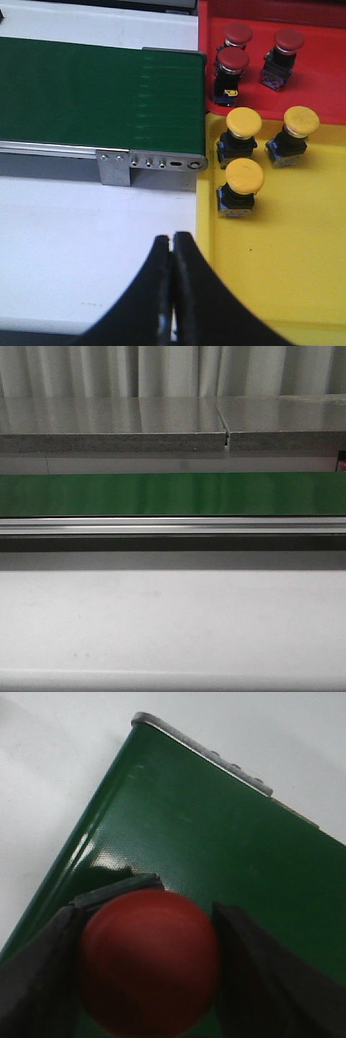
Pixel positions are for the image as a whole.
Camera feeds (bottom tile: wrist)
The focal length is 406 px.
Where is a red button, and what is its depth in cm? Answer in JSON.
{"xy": [149, 965], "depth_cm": 10.2}
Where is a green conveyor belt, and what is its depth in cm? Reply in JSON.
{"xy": [239, 859], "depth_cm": 20.9}
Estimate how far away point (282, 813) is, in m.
0.214
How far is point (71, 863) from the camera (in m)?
0.194
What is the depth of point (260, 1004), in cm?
8.6
